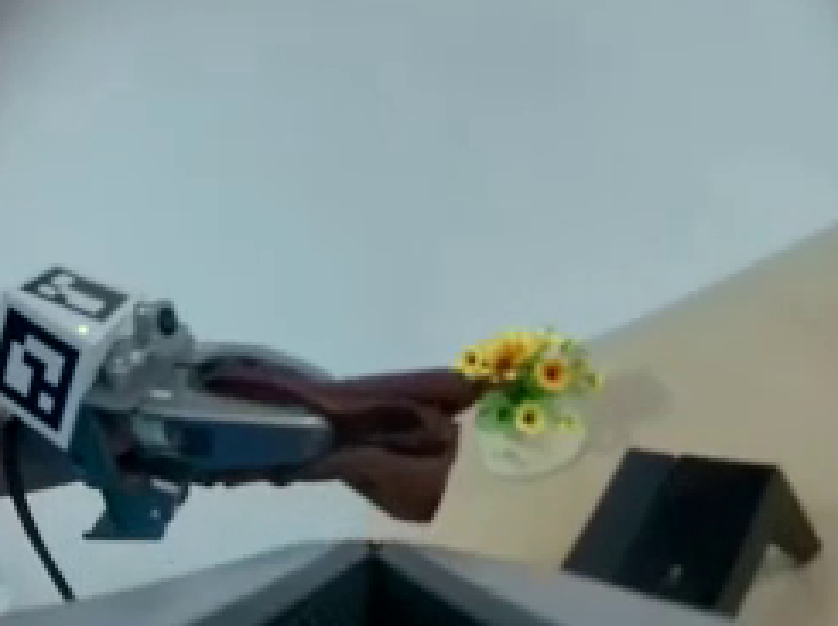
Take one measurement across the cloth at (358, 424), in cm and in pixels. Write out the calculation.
Physical size ≈ 15.6 cm
Endpoints: (203, 376), (455, 454)
Apparent size = √((455 − 203)² + (454 − 376)²) = 264 px
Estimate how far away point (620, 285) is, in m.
0.89
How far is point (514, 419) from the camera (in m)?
0.52
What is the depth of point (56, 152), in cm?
121.3
